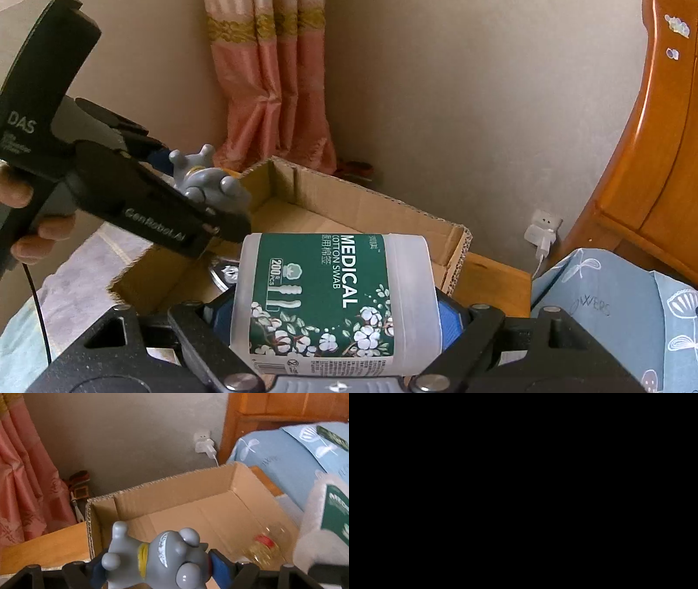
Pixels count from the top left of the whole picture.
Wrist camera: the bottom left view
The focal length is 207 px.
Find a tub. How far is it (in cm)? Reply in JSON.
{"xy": [335, 522], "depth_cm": 9.6}
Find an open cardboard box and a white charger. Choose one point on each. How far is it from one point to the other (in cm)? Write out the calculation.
Open cardboard box: pixel (219, 483), depth ≈ 34.0 cm
White charger: pixel (204, 445), depth ≈ 90.8 cm
Difference in the image plane ≈ 25.5 cm
Depth difference = 90.8 − 34.0 = 56.8 cm
Straight-line distance = √(difference in the image plane² + depth difference²) = √(25.5² + 56.8²) = 62.3 cm
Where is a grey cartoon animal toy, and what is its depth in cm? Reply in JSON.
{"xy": [164, 561], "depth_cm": 11.4}
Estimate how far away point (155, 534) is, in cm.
30.2
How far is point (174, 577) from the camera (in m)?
0.113
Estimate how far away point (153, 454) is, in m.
0.900
